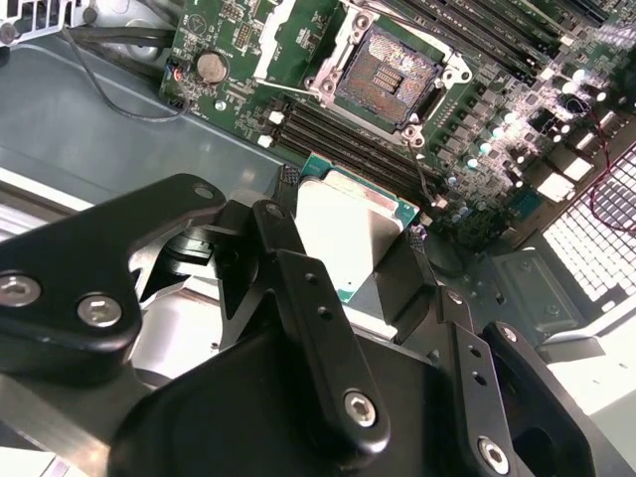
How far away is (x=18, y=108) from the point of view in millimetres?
216

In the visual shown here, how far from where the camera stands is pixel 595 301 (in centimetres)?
24.5

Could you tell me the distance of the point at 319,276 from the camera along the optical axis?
9.2 centimetres

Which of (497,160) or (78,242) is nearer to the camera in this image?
(78,242)

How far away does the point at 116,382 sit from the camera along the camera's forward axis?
0.209ft

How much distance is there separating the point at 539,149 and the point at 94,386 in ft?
1.09

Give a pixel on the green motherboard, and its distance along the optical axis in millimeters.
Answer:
(476, 128), 298 millimeters

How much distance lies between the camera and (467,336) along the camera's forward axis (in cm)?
10.1

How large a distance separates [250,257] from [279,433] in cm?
5.4

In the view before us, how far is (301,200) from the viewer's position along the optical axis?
0.475 ft

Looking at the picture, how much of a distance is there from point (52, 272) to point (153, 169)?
0.593 ft

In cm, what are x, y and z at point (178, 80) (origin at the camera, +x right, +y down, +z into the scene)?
(-10.0, -11.2, 28.2)

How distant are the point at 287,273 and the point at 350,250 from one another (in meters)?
0.07

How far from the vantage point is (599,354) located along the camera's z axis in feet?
0.74

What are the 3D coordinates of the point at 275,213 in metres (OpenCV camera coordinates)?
(-0.012, -0.007, 0.116)

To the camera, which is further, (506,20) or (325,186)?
(506,20)

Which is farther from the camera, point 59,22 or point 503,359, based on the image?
point 59,22

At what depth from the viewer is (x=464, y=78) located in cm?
27.6
